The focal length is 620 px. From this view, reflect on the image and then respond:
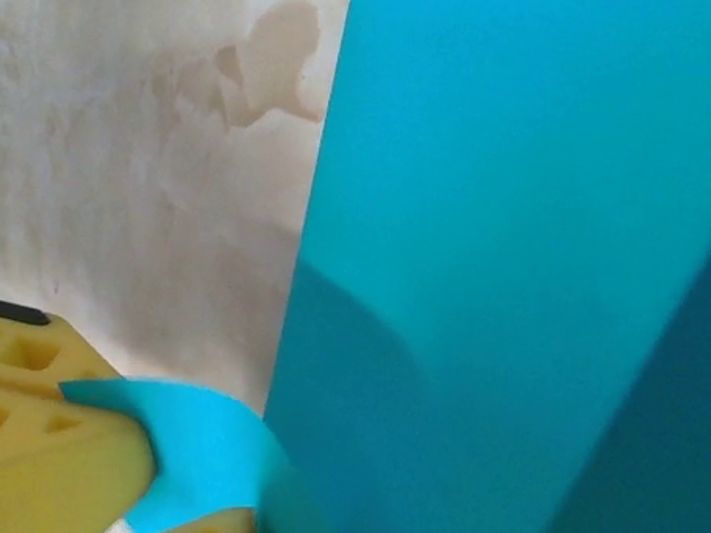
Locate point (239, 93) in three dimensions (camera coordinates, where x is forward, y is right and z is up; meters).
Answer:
(0.153, -0.029, 0.043)

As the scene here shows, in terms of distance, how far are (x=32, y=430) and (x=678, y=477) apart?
0.096m

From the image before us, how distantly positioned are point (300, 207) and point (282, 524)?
0.076 meters

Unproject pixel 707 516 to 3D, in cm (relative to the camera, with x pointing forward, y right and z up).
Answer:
(7.8, 4.4, -3.1)

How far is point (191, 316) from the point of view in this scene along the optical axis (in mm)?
171

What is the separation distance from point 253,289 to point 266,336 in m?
0.012

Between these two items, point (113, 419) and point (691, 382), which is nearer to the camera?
point (691, 382)

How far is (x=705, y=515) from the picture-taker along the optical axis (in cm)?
7.8

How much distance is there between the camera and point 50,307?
9.98 inches

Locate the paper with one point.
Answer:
(536, 207)

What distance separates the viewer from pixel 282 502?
7.7cm

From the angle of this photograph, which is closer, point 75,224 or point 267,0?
point 267,0

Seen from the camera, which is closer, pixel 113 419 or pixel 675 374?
pixel 675 374

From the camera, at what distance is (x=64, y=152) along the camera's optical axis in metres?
0.239

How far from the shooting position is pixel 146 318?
0.191 meters

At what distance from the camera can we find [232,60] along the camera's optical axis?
15.5 cm

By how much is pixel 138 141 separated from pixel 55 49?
9.0 cm

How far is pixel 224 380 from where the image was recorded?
0.159 meters
